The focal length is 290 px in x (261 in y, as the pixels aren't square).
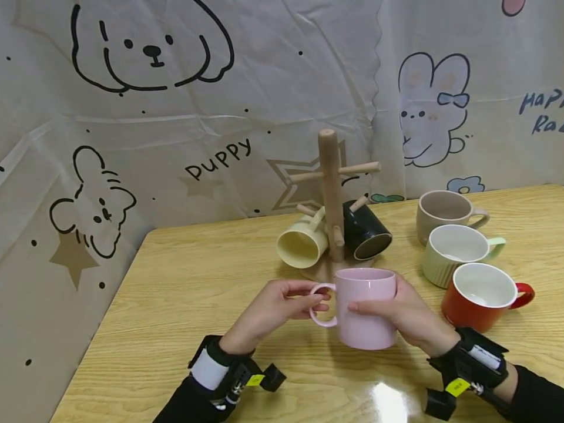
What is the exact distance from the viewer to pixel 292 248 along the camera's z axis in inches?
19.29

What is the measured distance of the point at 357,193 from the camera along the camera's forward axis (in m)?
0.661

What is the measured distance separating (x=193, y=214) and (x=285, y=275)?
290 millimetres

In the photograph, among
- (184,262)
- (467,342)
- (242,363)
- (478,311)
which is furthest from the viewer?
(184,262)

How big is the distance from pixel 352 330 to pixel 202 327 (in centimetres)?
27.7

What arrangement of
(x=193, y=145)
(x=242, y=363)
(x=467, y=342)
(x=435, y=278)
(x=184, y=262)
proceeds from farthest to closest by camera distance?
(x=184, y=262)
(x=193, y=145)
(x=435, y=278)
(x=242, y=363)
(x=467, y=342)

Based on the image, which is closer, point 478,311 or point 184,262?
point 478,311

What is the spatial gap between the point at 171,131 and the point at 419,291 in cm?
54.3

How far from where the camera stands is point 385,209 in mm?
670

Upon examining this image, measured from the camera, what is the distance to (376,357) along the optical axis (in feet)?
1.383

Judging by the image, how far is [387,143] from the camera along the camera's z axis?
0.567 metres

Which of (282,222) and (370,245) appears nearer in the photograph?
(370,245)

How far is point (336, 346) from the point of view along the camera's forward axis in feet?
1.478

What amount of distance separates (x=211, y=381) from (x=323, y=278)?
268 mm

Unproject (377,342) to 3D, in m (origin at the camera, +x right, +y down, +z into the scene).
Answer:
(0.120, 0.182, 0.356)

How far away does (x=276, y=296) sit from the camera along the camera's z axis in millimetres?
376

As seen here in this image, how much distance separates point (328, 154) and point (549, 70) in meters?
0.449

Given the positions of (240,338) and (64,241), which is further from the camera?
(64,241)

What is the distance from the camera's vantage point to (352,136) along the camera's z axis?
21.78 inches

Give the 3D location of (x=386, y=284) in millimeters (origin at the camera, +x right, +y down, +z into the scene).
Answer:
(137, 105, 370)

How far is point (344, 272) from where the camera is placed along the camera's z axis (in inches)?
15.20

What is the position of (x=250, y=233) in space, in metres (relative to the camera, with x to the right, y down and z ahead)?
(-0.073, 0.055, 0.688)

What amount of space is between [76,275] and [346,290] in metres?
0.457
